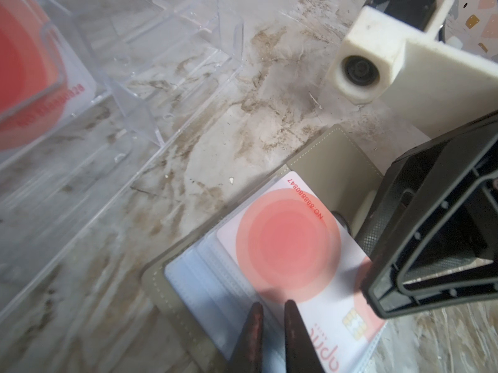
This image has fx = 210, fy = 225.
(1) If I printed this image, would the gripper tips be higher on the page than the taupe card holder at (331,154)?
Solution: No.
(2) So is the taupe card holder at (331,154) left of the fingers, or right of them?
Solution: right
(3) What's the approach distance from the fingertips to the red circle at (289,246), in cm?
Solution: 2.1
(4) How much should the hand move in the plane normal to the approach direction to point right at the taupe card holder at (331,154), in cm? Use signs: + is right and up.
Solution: (4.6, 3.8)
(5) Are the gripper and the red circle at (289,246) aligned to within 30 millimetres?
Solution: Yes.
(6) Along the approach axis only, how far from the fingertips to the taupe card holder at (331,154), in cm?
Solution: 10.1
